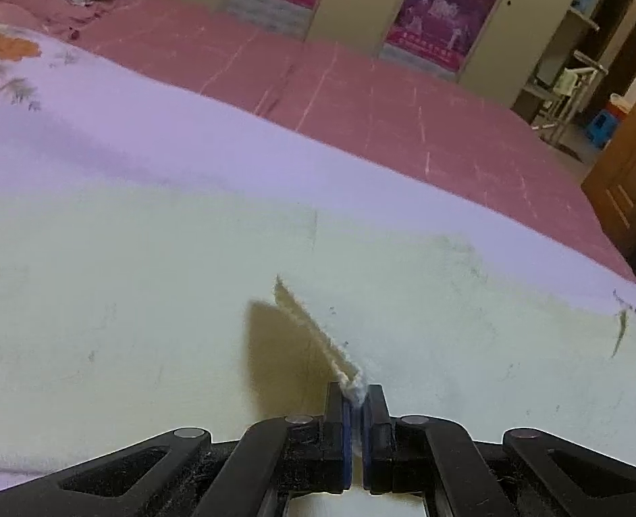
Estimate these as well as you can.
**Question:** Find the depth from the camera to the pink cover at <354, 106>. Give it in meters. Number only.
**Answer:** 1.19

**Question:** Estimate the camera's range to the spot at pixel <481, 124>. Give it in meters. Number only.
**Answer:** 1.55

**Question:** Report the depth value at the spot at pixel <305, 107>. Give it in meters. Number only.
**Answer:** 1.08

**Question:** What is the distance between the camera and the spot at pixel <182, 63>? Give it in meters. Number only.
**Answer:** 1.16

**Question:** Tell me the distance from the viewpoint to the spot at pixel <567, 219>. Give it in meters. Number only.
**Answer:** 1.20

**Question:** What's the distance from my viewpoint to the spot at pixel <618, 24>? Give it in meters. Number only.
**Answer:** 5.20

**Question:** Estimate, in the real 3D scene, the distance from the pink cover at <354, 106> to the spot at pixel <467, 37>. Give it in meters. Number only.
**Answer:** 1.37

